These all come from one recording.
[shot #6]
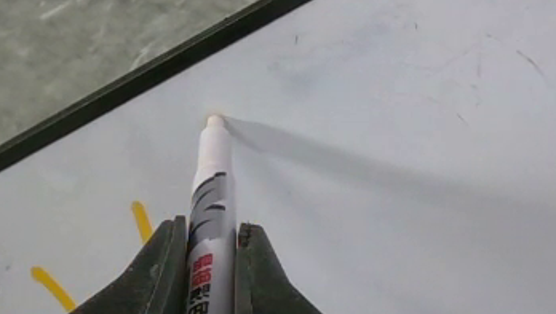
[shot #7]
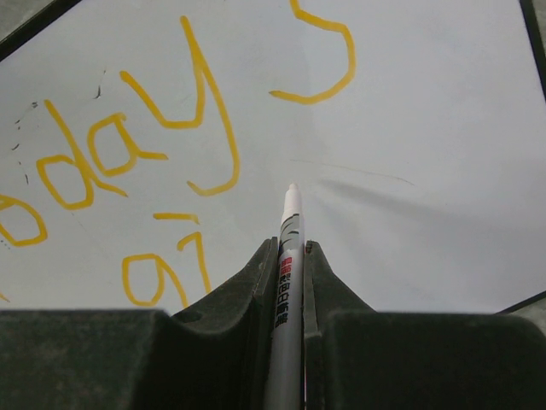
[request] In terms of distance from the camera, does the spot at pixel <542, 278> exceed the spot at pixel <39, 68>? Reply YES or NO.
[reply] YES
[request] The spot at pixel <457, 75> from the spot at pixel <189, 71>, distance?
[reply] approximately 0.131 m
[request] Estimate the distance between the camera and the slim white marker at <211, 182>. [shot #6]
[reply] approximately 0.153 m
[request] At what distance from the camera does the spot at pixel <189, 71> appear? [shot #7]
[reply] approximately 0.178 m
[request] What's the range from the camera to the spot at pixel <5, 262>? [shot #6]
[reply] approximately 0.205 m
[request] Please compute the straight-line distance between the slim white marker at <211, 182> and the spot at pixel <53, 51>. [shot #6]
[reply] approximately 0.337 m
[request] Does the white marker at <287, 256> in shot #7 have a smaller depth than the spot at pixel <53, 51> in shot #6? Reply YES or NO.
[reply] YES
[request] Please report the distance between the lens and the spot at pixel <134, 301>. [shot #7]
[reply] approximately 0.243 m
